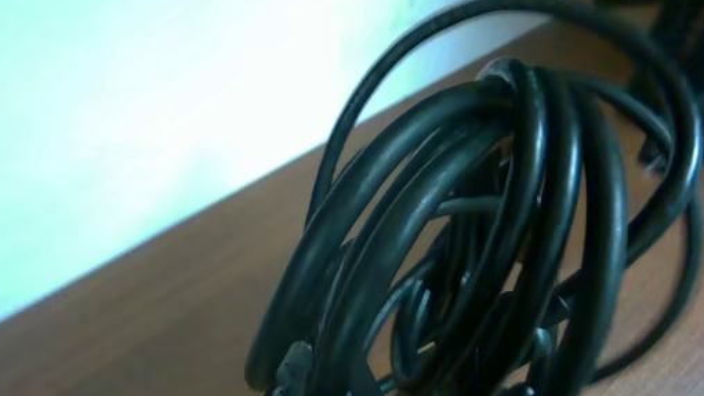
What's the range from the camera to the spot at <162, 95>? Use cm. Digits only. 52.5
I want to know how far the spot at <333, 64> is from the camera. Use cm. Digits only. 66.3
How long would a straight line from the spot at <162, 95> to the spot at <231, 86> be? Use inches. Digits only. 3.5
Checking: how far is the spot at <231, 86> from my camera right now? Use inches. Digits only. 22.7
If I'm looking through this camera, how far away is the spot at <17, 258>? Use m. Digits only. 0.505
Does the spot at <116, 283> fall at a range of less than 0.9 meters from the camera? yes
